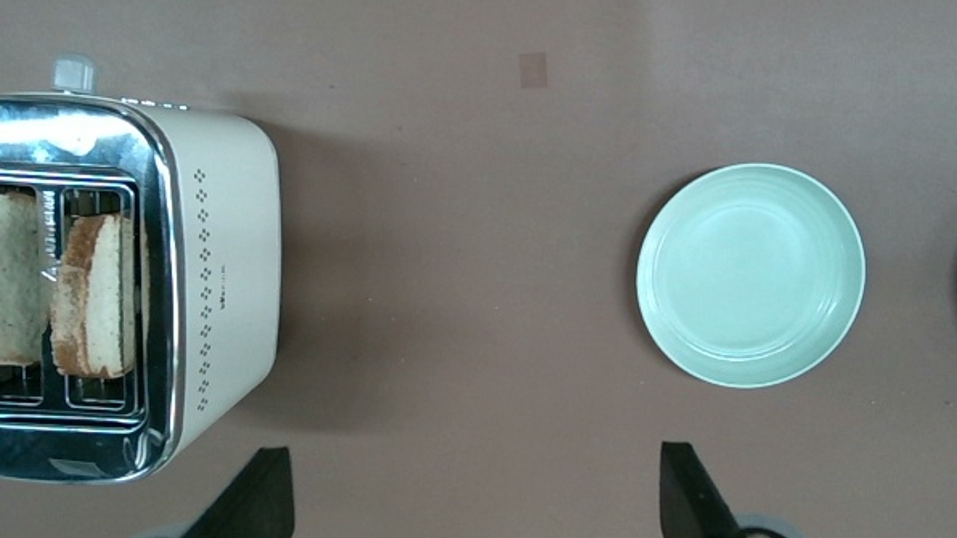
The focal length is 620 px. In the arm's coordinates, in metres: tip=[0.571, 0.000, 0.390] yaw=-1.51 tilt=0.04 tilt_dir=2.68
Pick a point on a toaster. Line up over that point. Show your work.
Toaster: at (140, 224)
Going straight down, the gripper lands at: (517, 237)
Error right in the picture ≈ -0.226 m
Error up in the picture ≈ 0.038 m
Picture right, in the arm's axes = (cos(yaw), sin(yaw)) = (cos(-1.51), sin(-1.51)) = (0.061, -0.998)
Picture up, in the arm's axes = (-sin(yaw), cos(yaw)) = (0.998, 0.061)
Move = error right * picture right + error up * picture up = -0.226 * (0.061, -0.998) + 0.038 * (0.998, 0.061) = (0.024, 0.228) m
Goal = tip + move = (0.571, 0.000) + (0.024, 0.228) = (0.595, 0.228) m
Distance to move = sqrt(0.024^2 + 0.228^2) = 0.229 m
Already lined up (within 0.02 m)? 0.229 >= 0.02, so no
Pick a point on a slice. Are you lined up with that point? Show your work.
Slice: at (23, 304)
Going straight down, the gripper lands at: (517, 237)
Error right in the picture ≈ -0.306 m
Error up in the picture ≈ -0.012 m
Picture right, in the arm's axes = (cos(yaw), sin(yaw)) = (cos(-1.51), sin(-1.51)) = (0.061, -0.998)
Picture up, in the arm's axes = (-sin(yaw), cos(yaw)) = (0.998, 0.061)
Move = error right * picture right + error up * picture up = -0.306 * (0.061, -0.998) + (-0.012) * (0.998, 0.061) = (-0.031, 0.305) m
Goal = tip + move = (0.571, 0.000) + (-0.031, 0.305) = (0.540, 0.305) m
Distance to move = sqrt((-0.031)^2 + 0.305^2) = 0.307 m
Lined up (within 0.02 m)? 0.307 >= 0.02, so no
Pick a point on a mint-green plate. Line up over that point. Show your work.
Mint-green plate: at (750, 257)
Going straight down, the gripper lands at: (517, 237)
Error right in the picture ≈ 0.206 m
Error up in the picture ≈ -0.021 m
Picture right, in the arm's axes = (cos(yaw), sin(yaw)) = (cos(-1.51), sin(-1.51)) = (0.061, -0.998)
Picture up, in the arm's axes = (-sin(yaw), cos(yaw)) = (0.998, 0.061)
Move = error right * picture right + error up * picture up = 0.206 * (0.061, -0.998) + (-0.021) * (0.998, 0.061) = (-0.008, -0.207) m
Goal = tip + move = (0.571, 0.000) + (-0.008, -0.207) = (0.563, -0.207) m
Distance to move = sqrt((-0.008)^2 + (-0.207)^2) = 0.207 m
Already lined up (within 0.02 m)? 0.207 >= 0.02, so no
